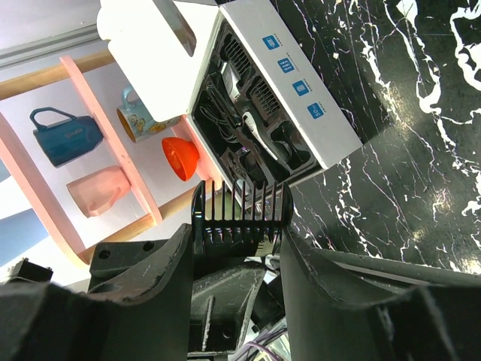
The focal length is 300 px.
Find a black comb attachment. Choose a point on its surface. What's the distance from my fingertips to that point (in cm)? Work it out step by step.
Where the fingertips would meet: at (239, 222), depth ≈ 14.9 cm
Black comb attachment: at (252, 235), depth ≈ 14.2 cm
Forward = object depth - fingertip depth = 14.2 - 14.9 = -0.7 cm
Right of the fingertips ≈ 0.6 cm
Down from the fingertips ≈ 0.5 cm
Total distance = sqrt(forward^2 + right^2 + down^2) = sqrt((-0.7)^2 + 0.6^2 + 0.5^2) = 1.0 cm
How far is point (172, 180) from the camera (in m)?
0.860
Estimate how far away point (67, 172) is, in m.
0.753
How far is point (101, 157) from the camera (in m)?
0.789
